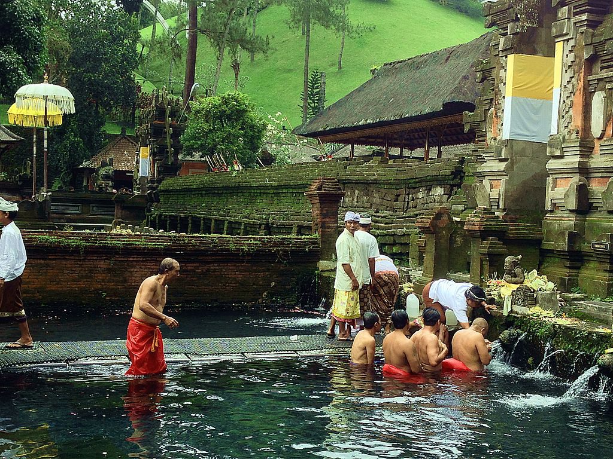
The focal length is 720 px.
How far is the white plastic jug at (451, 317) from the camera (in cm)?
1039.8
